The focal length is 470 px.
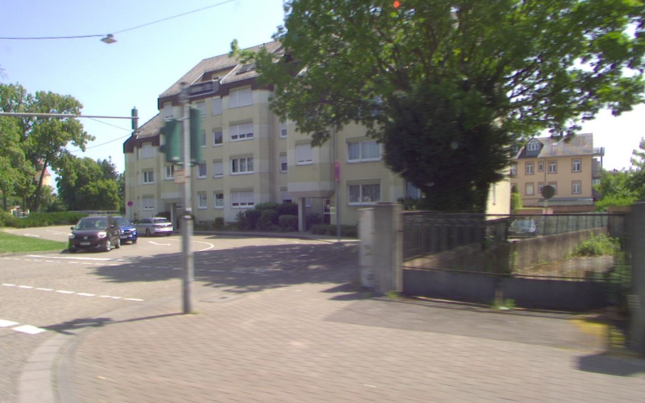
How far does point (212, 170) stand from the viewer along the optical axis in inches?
1647

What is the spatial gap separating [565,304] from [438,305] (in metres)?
1.75

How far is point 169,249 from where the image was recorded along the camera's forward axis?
21.5 meters

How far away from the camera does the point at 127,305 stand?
7782 mm

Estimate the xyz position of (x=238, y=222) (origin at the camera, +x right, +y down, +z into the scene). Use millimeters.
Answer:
(-6592, 1540, 36107)

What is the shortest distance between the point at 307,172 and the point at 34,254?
1735cm

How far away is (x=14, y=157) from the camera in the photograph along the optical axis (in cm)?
5499

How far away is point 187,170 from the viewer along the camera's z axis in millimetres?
7001

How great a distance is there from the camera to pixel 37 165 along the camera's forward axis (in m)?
67.4

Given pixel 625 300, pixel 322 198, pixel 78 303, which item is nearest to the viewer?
pixel 625 300

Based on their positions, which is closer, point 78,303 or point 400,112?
point 78,303

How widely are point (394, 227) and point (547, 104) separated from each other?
54.4ft

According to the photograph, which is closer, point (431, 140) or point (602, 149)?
point (431, 140)

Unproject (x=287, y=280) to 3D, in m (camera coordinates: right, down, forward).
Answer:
(-0.83, 1.75, 10.74)

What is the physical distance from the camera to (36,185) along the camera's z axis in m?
57.2

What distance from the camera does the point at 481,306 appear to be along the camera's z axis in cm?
741

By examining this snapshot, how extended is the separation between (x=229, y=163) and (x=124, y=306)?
106ft

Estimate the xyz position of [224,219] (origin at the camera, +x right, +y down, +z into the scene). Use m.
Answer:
(-8.18, 1.42, 38.27)

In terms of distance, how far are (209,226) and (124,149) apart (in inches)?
803

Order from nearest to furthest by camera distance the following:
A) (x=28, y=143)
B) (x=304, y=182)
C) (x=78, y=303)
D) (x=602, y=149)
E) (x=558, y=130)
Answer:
1. (x=78, y=303)
2. (x=558, y=130)
3. (x=304, y=182)
4. (x=28, y=143)
5. (x=602, y=149)

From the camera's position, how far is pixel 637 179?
148 feet

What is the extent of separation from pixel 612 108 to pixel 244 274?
13246 millimetres

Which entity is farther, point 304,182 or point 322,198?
point 322,198
